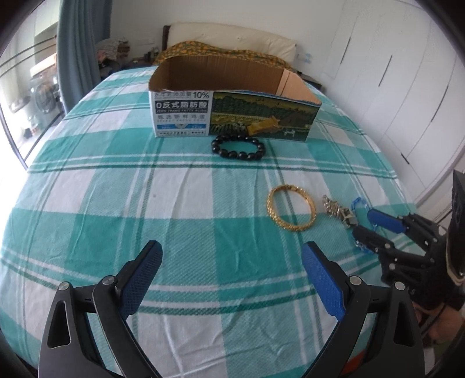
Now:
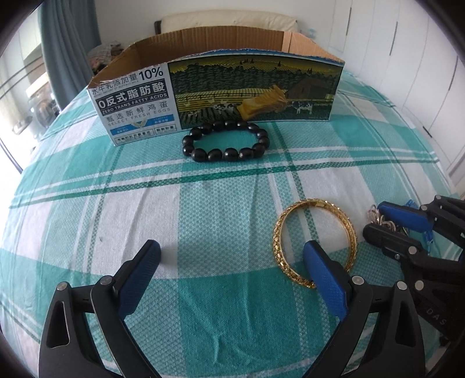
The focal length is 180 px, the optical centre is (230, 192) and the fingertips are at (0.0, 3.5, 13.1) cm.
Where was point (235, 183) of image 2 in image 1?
[245, 171]
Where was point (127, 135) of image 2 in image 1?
[169, 131]
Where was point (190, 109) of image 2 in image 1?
[218, 123]
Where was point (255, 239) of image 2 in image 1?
[257, 201]
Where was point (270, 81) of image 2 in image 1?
[270, 113]
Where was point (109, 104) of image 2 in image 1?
[164, 106]
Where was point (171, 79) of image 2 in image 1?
[212, 102]
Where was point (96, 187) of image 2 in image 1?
[145, 163]
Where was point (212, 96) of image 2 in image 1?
[234, 117]
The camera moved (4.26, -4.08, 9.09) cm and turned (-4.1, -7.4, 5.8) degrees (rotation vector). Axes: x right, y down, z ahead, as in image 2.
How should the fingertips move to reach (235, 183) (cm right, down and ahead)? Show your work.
Match in image 1: (245, 171)
Lens distortion: small
Without the rotation = (245, 171) rotated by (4.1, 7.4, -5.8) degrees = (266, 155)
Shift in x = 266 − 235 = 31 px
Pixels from centre = 266 − 230 = 36 px
Depth = (focal length × move right − pixels from centre × move ahead) / shift = (180 × 4.26 − 36 × 9.09) / 31 = (766.8 − 327.24) / 31 = 439.56 / 31 = 14.2 cm
Right of the camera = (x − centre x) × depth / focal length = (235 − 230) × 14.2 / 180 = 0.4 cm
Down from the camera = (y − centre y) × depth / focal length = (183 − 192) × 14.2 / 180 = -0.7 cm
From the fingertips = (right, down, depth) − fingertips = (0.4, -0.7, 14.2) − (0.0, 3.5, 13.1) = (0.4, -4.2, 1.1) cm
Between the fingers? no
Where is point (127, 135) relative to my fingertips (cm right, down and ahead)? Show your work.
Match in image 1: (169, 131)
Lens distortion: too large to triangulate
Depth by eye ≈ 16.8 cm
Right of the camera ≈ -11.4 cm
Down from the camera ≈ -6.3 cm
From the fingertips = (right, down, depth) − fingertips = (-11.4, -6.3, 16.8) − (0.0, 3.5, 13.1) = (-11.4, -9.8, 3.7) cm
Between the fingers? no
